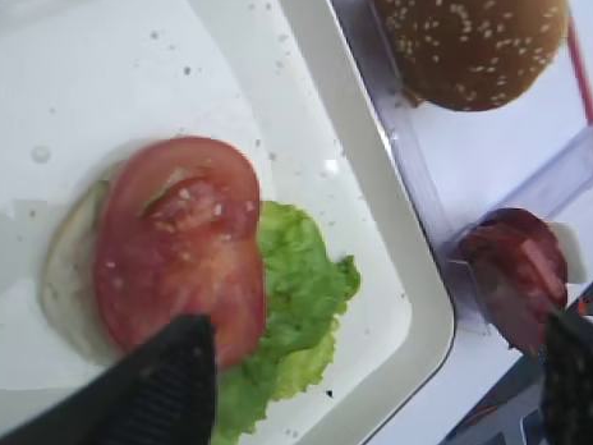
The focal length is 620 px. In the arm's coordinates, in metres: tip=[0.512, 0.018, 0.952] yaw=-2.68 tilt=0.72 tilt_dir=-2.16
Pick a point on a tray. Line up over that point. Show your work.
Tray: at (162, 37)
Going straight down, the gripper lands at: (152, 279)
Error right in the image ~ 0.015 m
Error up in the image ~ 0.092 m
Image right, in the arm's axes = (cos(yaw), sin(yaw)) = (cos(-2.68), sin(-2.68)) = (-0.895, -0.445)
Image up, in the arm's axes = (-sin(yaw), cos(yaw)) = (0.445, -0.895)
Move = error right * image right + error up * image up = 0.015 * (-0.895, -0.445) + 0.092 * (0.445, -0.895) = (0.028, -0.089) m
New position = tip + move = (0.512, 0.018) + (0.028, -0.089) = (0.540, -0.071) m
Length of the move = sqrt(0.028**2 + (-0.089)**2) = 0.093 m
Lined up already (within 0.02 m)? 0.093 >= 0.02, so no
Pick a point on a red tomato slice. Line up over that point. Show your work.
Red tomato slice: at (177, 251)
Going straight down, the gripper lands at: (152, 279)
Error right in the image ~ 0.010 m
Error up in the image ~ 0.009 m
Image right, in the arm's axes = (cos(yaw), sin(yaw)) = (cos(-2.68), sin(-2.68)) = (-0.895, -0.445)
Image up, in the arm's axes = (-sin(yaw), cos(yaw)) = (0.445, -0.895)
Move = error right * image right + error up * image up = 0.010 * (-0.895, -0.445) + 0.009 * (0.445, -0.895) = (-0.005, -0.013) m
New position = tip + move = (0.512, 0.018) + (-0.005, -0.013) = (0.507, 0.005) m
Length of the move = sqrt((-0.005)**2 + (-0.013)**2) = 0.014 m
Lined up already (within 0.02 m)? 0.014 < 0.02, so yes
